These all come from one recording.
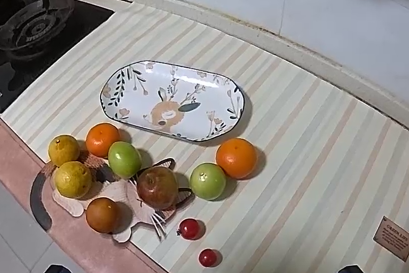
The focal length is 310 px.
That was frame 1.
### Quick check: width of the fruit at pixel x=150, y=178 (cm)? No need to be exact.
7 cm

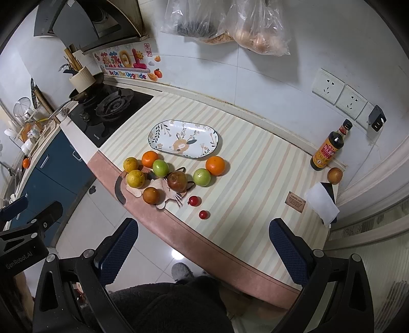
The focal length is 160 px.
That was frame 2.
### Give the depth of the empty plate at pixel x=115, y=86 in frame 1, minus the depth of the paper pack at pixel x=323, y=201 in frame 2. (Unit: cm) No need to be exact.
16 cm

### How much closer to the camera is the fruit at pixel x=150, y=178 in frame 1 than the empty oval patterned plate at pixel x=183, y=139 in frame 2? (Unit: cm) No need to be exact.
14 cm

